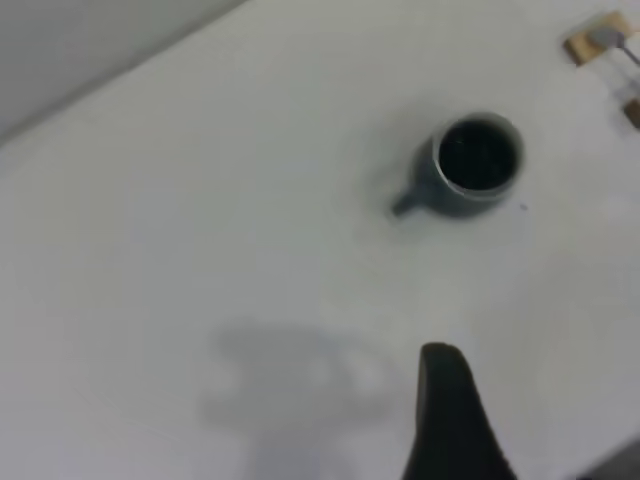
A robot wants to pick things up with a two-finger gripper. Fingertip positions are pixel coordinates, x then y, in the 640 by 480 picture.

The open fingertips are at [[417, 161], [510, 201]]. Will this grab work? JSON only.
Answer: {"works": true}

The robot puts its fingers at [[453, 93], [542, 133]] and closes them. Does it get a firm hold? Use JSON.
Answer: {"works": false, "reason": "slips"}

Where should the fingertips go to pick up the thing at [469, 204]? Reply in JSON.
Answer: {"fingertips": [[426, 141], [501, 204]]}

